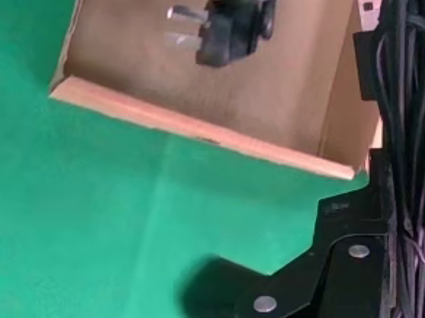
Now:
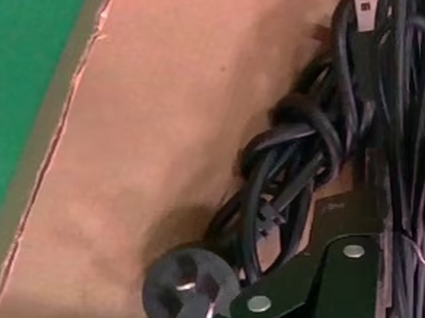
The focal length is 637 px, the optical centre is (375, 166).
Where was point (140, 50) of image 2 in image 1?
out of view
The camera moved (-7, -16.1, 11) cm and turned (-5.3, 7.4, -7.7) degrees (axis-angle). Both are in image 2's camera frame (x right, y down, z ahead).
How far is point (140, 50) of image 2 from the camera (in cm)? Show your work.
Match in image 1: out of view, so can't triangulate
Depth by eye ≈ 23.2 cm
